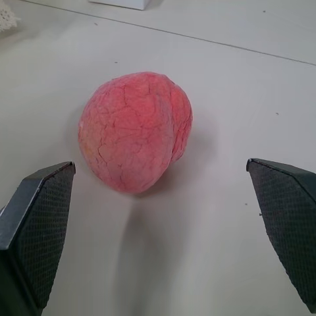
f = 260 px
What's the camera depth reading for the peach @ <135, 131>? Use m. It's about 0.122 m away.
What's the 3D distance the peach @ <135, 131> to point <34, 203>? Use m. approx 0.066 m
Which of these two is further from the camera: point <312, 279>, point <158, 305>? The farther one is point <158, 305>.
